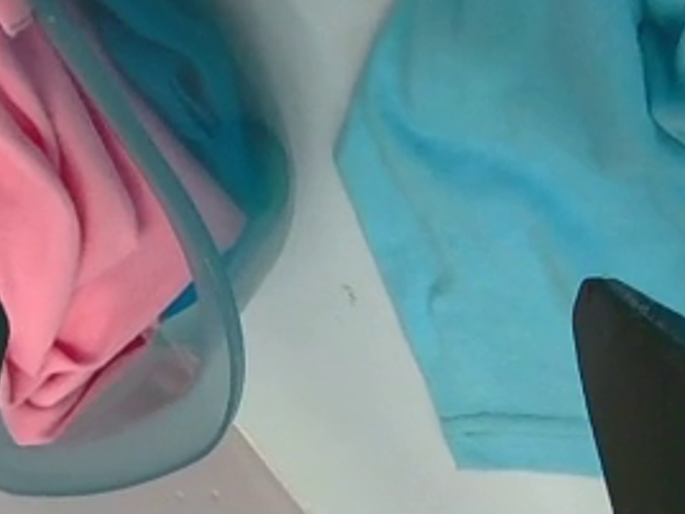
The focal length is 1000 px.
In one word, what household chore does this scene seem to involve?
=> Laundry
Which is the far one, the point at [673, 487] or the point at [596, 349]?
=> point at [596, 349]
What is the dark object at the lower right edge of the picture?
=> It is a finger of the gripper that the camera is mounted on.
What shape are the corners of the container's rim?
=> The visible corner of the rim is rounded.
